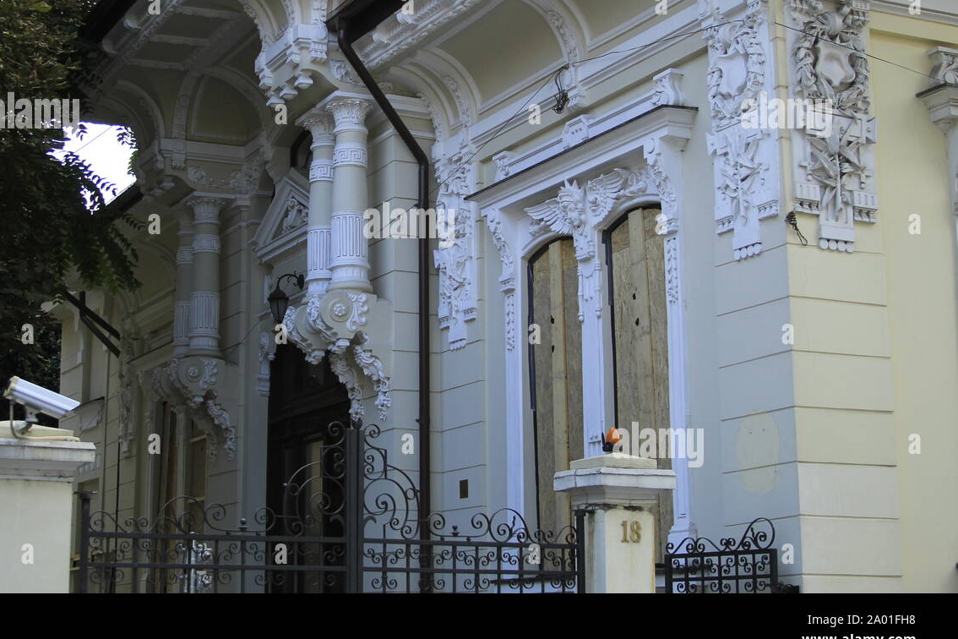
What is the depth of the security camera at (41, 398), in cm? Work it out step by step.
Opposite edges: (7, 385), (72, 411)
Physical size ≈ 36.0 cm
Size in pixels = √((72 − 7)² + (411 − 385)²) = 70 px
Focal length ≈ 1500 px
Distance from the camera = focal length × physical size ÷ size in pixels = 1500 × 36.0 ÷ 70 = 771.4 cm
